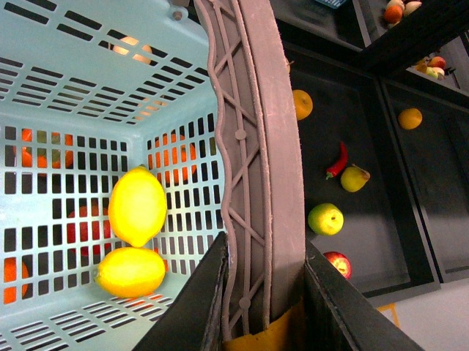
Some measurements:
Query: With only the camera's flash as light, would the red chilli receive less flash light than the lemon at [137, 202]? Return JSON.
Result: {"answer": "yes"}
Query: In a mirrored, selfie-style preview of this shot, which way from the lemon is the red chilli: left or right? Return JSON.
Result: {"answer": "left"}
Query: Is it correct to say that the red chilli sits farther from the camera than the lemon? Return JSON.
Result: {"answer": "yes"}
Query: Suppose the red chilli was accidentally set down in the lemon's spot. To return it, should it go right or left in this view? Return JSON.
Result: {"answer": "right"}
